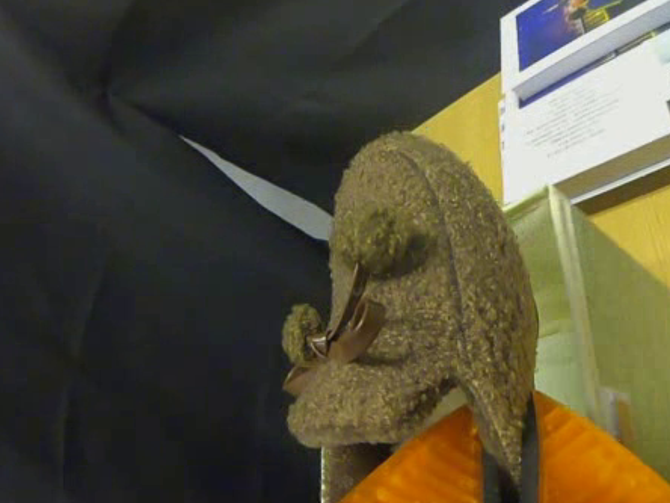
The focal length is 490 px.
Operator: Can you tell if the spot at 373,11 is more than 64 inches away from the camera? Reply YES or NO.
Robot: NO
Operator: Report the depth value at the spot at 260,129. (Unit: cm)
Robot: Somewhere near 97.1 centimeters.
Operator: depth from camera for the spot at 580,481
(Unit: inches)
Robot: It's about 3.5 inches away.
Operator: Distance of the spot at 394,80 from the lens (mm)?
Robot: It's about 800 millimeters away.
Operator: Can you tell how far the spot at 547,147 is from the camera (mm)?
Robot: Looks like 392 millimeters.
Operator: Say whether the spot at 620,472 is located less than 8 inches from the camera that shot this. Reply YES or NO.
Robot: YES
